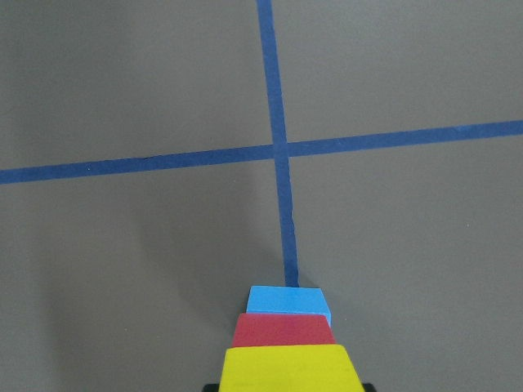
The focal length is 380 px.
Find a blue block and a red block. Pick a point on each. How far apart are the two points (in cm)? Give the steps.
Blue block: pixel (265, 298), depth ≈ 24.6 cm
Red block: pixel (257, 328), depth ≈ 19.6 cm
Gap in the image plane ≈ 0.6 cm
Depth gap = 24.6 - 19.6 = 5.0 cm
Distance = sqrt(gap in the image plane^2 + depth gap^2) = sqrt(0.6^2 + 5.0^2) = 5.0 cm
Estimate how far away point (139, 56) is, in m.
0.265
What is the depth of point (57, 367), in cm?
28.0
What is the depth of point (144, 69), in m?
0.265
